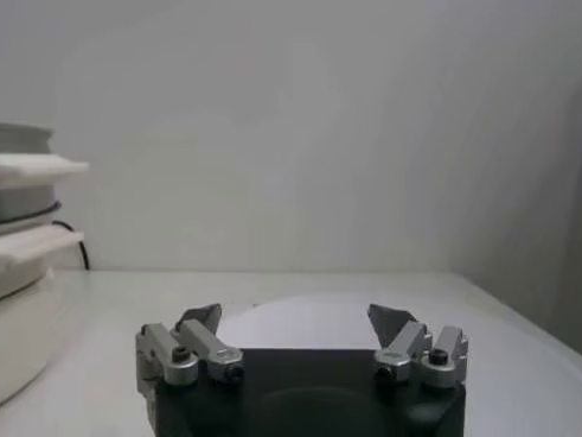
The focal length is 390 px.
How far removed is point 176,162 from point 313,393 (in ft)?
1.803

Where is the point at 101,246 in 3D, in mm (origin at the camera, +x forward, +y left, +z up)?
(650, 325, -48)

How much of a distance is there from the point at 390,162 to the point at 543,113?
0.254 m

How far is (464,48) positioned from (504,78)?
0.082 meters

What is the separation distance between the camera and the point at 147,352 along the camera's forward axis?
162mm

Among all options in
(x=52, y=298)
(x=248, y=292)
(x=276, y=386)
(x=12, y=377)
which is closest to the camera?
(x=276, y=386)

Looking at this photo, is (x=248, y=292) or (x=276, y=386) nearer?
(x=276, y=386)

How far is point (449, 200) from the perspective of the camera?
2.145 ft

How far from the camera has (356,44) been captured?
0.600 m

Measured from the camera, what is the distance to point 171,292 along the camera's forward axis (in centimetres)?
55.9

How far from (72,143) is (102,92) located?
9.6 centimetres

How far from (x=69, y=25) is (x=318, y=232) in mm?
507

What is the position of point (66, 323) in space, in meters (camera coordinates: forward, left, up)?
(0.451, 0.268, -0.125)

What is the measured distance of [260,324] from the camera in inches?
16.25

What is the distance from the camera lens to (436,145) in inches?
25.00

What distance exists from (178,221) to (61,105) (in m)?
0.261

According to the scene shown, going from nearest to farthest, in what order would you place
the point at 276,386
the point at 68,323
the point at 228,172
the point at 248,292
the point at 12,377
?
1. the point at 276,386
2. the point at 12,377
3. the point at 68,323
4. the point at 248,292
5. the point at 228,172

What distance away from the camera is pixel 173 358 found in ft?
0.464

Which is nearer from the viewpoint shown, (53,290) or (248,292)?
(53,290)

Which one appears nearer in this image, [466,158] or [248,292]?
[248,292]

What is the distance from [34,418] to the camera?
0.949 feet

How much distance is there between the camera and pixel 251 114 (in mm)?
616

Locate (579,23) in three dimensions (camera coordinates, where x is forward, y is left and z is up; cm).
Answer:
(60.6, -44.0, 29.8)
